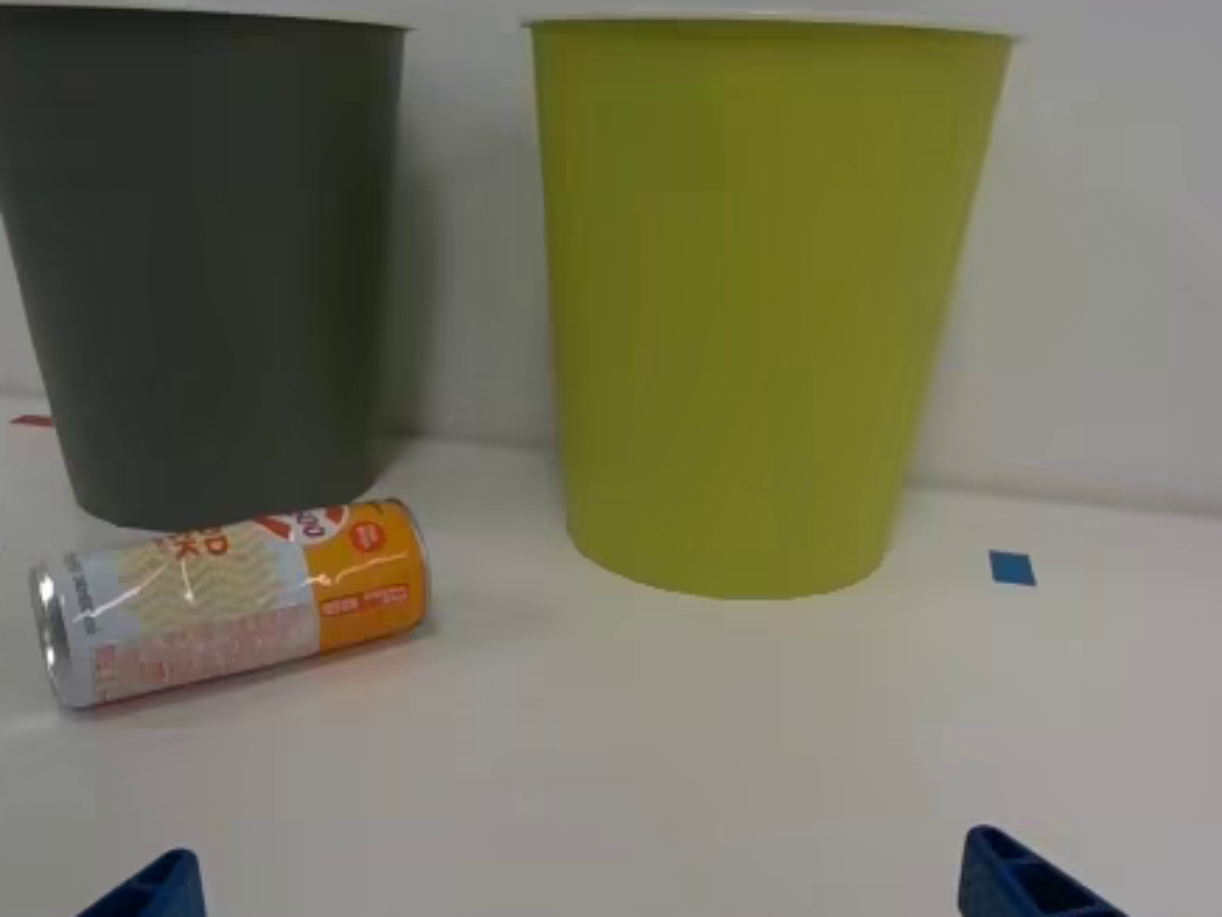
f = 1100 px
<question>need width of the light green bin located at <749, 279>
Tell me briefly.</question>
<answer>Maybe 6.5 inches.</answer>
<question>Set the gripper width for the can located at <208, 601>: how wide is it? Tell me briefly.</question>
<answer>2.0 inches, roughly.</answer>
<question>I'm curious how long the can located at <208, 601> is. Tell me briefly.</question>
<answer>Best guess, 5.3 inches.</answer>
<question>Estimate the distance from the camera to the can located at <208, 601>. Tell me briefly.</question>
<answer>Around 14.9 inches.</answer>
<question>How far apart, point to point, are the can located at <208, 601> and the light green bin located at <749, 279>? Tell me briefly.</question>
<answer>approx 9.0 inches</answer>
